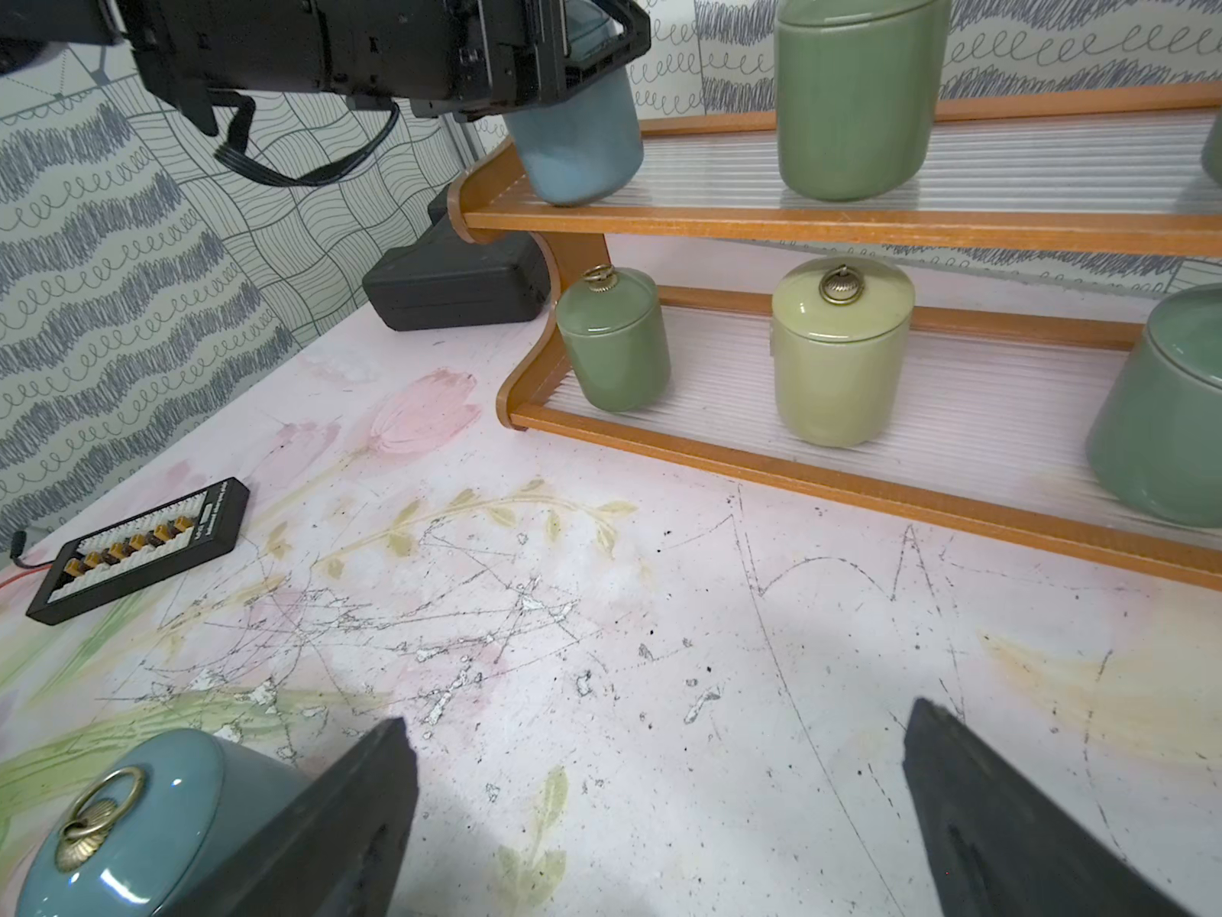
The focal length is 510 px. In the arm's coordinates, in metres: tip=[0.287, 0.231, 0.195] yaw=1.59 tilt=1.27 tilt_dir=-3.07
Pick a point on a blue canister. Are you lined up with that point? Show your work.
Blue canister: at (580, 141)
Where the gripper would land, going straight down: (730, 897)
Offset right in the image ≈ -0.043 m
Offset up in the image ≈ 0.290 m
Image right, in the arm's axes = (cos(yaw), sin(yaw)) = (cos(1.59), sin(1.59)) = (-0.019, 1.000)
Image up, in the arm's axes = (-sin(yaw), cos(yaw)) = (-1.000, -0.019)
Move = offset right × image right + offset up × image up = -0.043 × (-0.019, 1.000) + 0.290 × (-1.000, -0.019) = (-0.289, -0.049) m
Target = tip + move = (0.287, 0.231) + (-0.289, -0.049) = (-0.002, 0.182) m
Length of the move = √((-0.289)² + (-0.049)²) = 0.293 m
Lined up (within 0.02 m)? 0.293 ≥ 0.02, so no
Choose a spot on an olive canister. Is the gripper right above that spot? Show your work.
Olive canister: at (844, 300)
Where the gripper would land, going straight down: (730, 897)
Offset right in the image ≈ 0.092 m
Offset up in the image ≈ 0.224 m
Image right, in the arm's axes = (cos(yaw), sin(yaw)) = (cos(1.59), sin(1.59)) = (-0.019, 1.000)
Image up, in the arm's axes = (-sin(yaw), cos(yaw)) = (-1.000, -0.019)
Move = offset right × image right + offset up × image up = 0.092 × (-0.019, 1.000) + 0.224 × (-1.000, -0.019) = (-0.226, 0.088) m
Target = tip + move = (0.287, 0.231) + (-0.226, 0.088) = (0.061, 0.319) m
Length of the move = √((-0.226)² + 0.088²) = 0.243 m
Lined up (within 0.02 m)? 0.243 ≥ 0.02, so no
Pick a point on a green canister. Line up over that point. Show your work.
Green canister: at (859, 52)
Where the gripper would land, going straight down: (730, 897)
Offset right in the image ≈ 0.091 m
Offset up in the image ≈ 0.229 m
Image right, in the arm's axes = (cos(yaw), sin(yaw)) = (cos(1.59), sin(1.59)) = (-0.019, 1.000)
Image up, in the arm's axes = (-sin(yaw), cos(yaw)) = (-1.000, -0.019)
Move = offset right × image right + offset up × image up = 0.091 × (-0.019, 1.000) + 0.229 × (-1.000, -0.019) = (-0.231, 0.087) m
Target = tip + move = (0.287, 0.231) + (-0.231, 0.087) = (0.056, 0.318) m
Length of the move = √((-0.231)² + 0.087²) = 0.247 m
Lined up before moving (within 0.02 m)? 0.247 ≥ 0.02, so no
